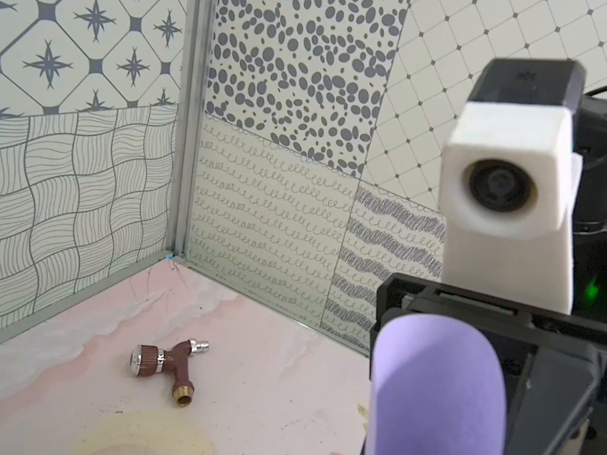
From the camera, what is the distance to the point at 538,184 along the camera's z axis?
0.357 ft

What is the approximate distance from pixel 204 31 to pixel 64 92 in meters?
0.266

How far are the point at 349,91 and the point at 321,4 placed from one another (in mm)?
126

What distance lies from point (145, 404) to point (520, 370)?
547mm

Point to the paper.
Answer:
(436, 429)

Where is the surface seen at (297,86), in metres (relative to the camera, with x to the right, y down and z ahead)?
(-0.004, -0.219, 0.761)

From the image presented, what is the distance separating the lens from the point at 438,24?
0.634m

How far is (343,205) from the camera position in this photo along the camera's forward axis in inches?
30.62

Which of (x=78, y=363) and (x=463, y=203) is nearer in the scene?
(x=463, y=203)

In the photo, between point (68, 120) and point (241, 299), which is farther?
point (241, 299)

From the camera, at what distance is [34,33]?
57.8cm

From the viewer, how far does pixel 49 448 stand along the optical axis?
0.504m

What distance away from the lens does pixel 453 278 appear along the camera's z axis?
0.167m

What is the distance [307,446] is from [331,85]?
52.2cm

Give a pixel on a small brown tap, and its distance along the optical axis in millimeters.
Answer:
(164, 364), 618 millimeters

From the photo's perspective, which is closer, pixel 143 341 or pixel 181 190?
pixel 143 341

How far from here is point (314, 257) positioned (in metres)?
0.834

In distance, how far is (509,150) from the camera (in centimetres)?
10.7

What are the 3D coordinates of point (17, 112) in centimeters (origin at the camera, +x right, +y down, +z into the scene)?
(-33.6, -12.5, 58.8)
